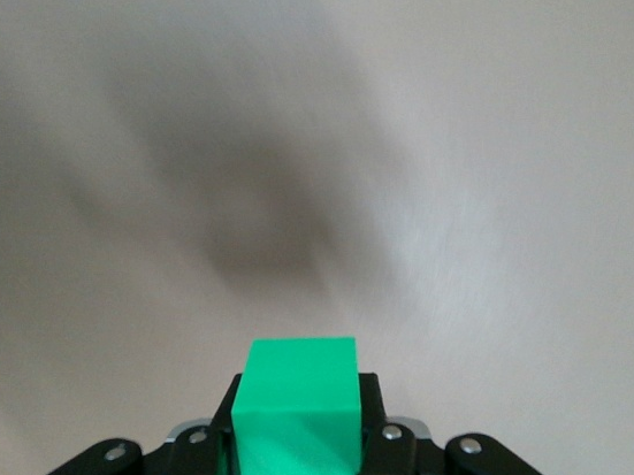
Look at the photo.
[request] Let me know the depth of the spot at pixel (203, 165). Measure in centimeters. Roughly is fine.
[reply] About 22 centimeters
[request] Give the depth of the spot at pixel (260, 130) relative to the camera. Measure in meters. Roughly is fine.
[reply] About 0.21 meters
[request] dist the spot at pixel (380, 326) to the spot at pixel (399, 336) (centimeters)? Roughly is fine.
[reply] About 1 centimeter
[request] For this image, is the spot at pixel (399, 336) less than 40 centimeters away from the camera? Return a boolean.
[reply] True
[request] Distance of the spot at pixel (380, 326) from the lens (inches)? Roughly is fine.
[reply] About 9 inches
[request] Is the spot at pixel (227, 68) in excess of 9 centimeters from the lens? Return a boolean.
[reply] True
